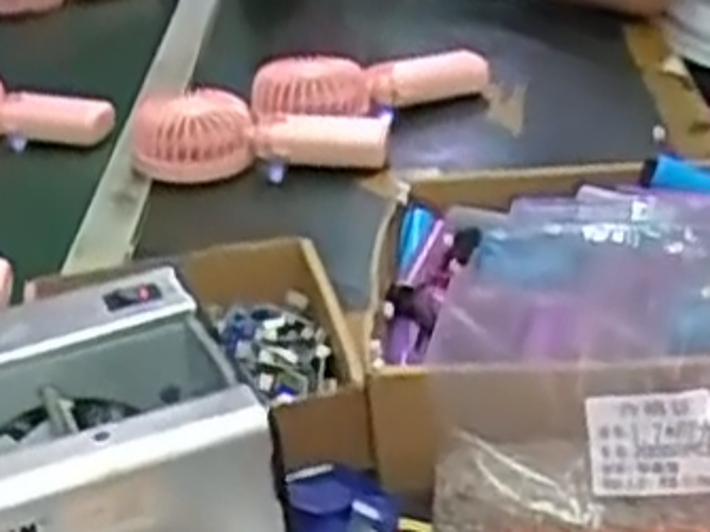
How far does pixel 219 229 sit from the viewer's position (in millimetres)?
964

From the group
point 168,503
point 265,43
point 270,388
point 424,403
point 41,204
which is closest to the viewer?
point 168,503

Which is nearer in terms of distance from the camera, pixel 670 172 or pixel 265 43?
pixel 670 172

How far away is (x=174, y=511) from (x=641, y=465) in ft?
0.651

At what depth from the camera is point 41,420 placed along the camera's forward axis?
499mm

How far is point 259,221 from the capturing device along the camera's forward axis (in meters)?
0.957

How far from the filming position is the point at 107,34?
1.396 m

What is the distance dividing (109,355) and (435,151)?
0.553 meters

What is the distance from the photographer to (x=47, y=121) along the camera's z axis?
1.061 m

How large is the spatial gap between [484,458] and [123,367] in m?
0.158

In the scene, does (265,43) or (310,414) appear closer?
(310,414)

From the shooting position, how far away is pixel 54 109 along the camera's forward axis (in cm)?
106.5

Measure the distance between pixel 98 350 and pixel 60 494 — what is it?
0.274 feet

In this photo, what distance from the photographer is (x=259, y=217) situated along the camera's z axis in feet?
3.137

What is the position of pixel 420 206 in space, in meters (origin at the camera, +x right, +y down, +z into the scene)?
(0.035, -0.032, 0.754)

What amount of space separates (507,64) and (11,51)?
538 millimetres

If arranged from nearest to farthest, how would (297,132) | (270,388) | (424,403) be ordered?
(424,403) < (270,388) < (297,132)

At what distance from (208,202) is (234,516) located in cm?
52.0

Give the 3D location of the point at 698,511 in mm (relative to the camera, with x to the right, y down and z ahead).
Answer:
(134, 96, 541)

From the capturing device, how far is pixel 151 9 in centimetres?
139.0

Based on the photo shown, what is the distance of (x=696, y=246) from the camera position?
0.538 metres

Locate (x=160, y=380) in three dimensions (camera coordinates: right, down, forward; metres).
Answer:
(-0.074, 0.043, 0.514)

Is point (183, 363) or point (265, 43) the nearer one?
point (183, 363)
